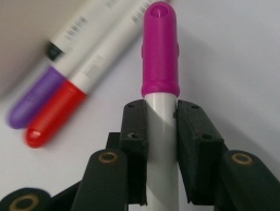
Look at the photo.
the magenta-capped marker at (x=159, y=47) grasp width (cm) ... 1.6
